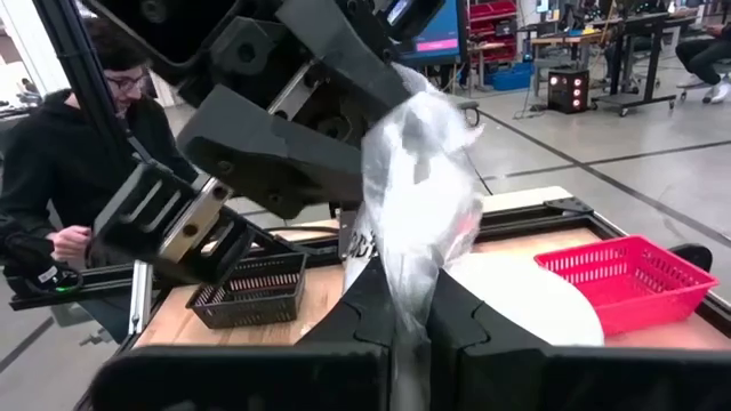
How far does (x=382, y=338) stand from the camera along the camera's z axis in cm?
6.0

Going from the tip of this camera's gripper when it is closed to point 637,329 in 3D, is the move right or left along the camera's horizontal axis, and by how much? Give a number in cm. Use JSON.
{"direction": "right", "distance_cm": 30.1}

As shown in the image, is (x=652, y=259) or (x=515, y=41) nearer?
(x=652, y=259)

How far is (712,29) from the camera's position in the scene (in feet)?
13.077

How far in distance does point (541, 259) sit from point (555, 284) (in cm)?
31.7

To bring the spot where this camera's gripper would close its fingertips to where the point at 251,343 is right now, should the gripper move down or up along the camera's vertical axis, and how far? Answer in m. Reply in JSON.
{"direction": "down", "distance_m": 0.164}

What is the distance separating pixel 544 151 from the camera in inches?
135.55

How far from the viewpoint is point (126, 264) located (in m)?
0.698

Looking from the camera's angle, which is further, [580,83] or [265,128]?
[580,83]

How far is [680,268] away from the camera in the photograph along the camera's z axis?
0.431 m

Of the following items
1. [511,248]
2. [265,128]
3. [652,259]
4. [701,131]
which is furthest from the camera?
[701,131]

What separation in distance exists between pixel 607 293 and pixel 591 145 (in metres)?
3.457

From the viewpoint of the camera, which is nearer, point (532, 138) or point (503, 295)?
point (503, 295)

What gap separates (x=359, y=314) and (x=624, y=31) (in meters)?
4.981

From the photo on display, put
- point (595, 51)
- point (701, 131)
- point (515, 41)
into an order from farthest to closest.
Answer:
point (515, 41) → point (595, 51) → point (701, 131)

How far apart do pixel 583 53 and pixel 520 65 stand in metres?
0.946

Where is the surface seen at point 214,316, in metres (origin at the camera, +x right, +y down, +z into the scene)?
(-0.208, 0.151, 0.507)

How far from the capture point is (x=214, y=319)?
0.510 m

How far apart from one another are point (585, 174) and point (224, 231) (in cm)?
324.8

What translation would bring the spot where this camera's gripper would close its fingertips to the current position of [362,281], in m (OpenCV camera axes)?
(-0.011, -0.001, -0.024)

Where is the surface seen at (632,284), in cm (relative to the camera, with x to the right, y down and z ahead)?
(35.6, 10.4, 49.0)

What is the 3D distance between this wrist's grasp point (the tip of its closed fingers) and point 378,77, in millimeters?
59

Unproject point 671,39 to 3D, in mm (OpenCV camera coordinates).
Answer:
(3626, -1988, 4360)

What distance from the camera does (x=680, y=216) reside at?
7.112ft

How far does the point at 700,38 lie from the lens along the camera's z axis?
378.5 cm

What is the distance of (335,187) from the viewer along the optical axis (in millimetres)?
127
